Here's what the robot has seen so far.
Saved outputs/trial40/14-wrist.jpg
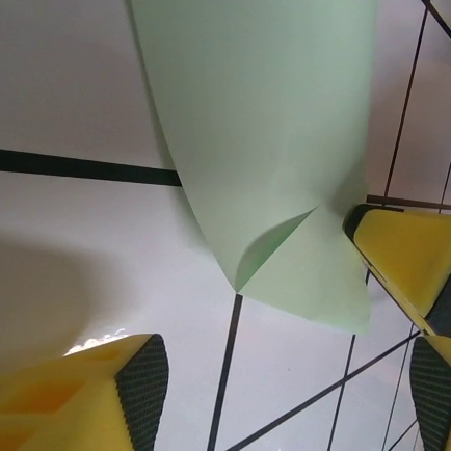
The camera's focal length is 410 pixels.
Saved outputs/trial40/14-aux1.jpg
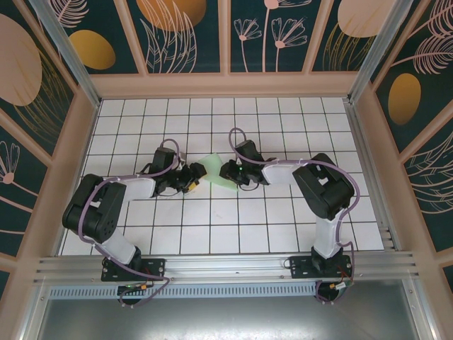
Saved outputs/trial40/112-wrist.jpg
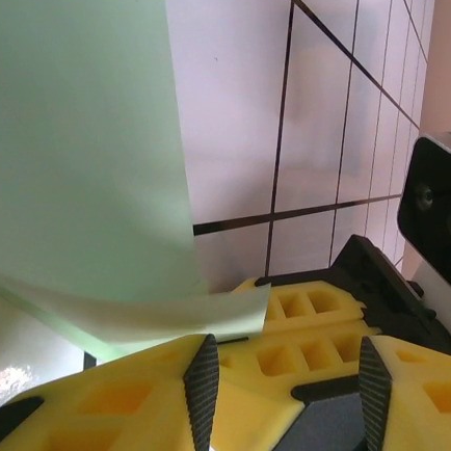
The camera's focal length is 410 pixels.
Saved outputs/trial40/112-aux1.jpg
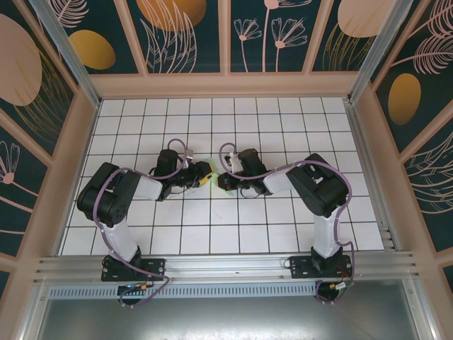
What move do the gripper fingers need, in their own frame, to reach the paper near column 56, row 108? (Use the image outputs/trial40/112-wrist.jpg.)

left 50 mm, up 52 mm, forward 19 mm

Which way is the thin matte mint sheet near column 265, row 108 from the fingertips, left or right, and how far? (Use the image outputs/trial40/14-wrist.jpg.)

left 7 mm

